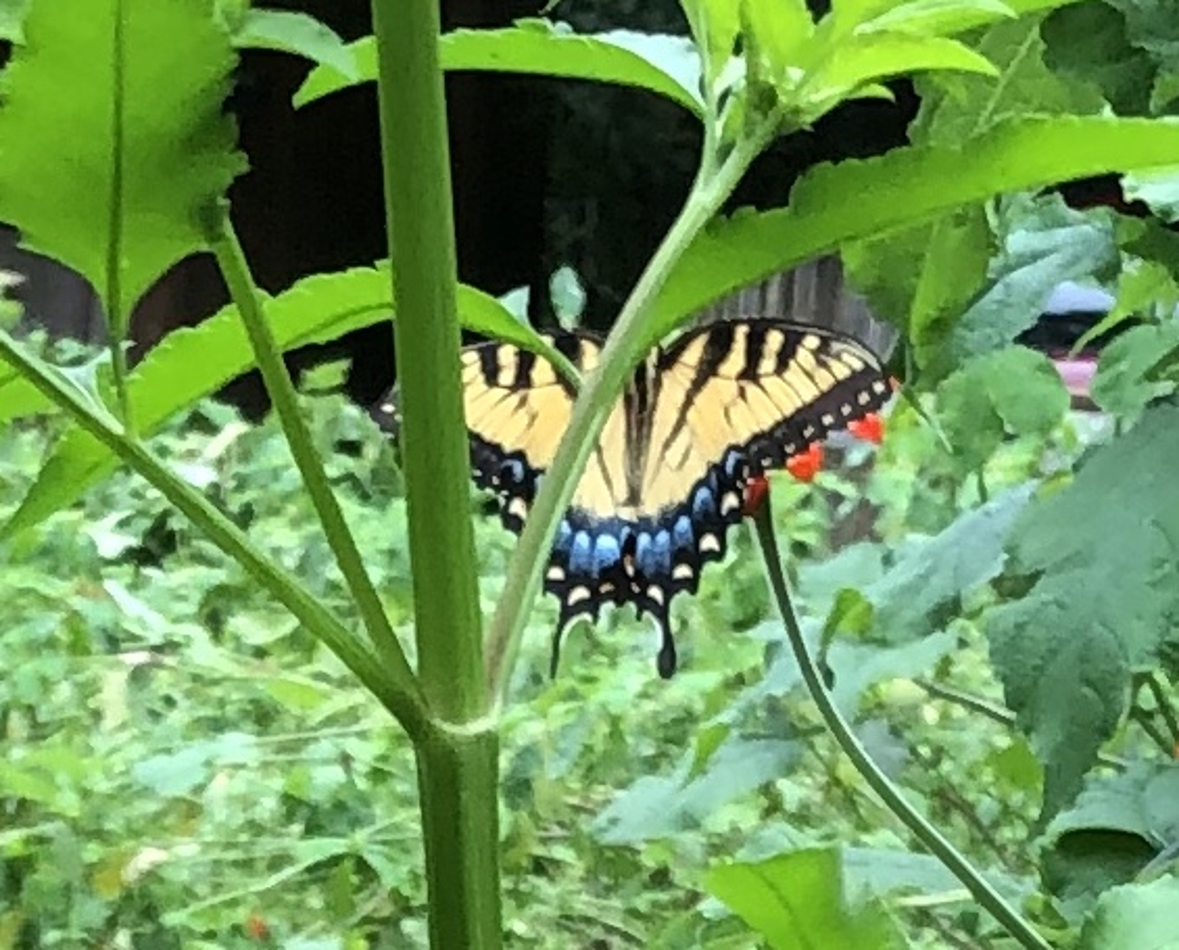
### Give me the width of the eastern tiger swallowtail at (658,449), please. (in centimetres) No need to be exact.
9

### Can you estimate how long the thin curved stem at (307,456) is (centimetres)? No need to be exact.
7

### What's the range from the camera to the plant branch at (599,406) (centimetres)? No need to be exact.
42

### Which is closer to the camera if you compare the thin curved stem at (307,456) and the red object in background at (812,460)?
thin curved stem

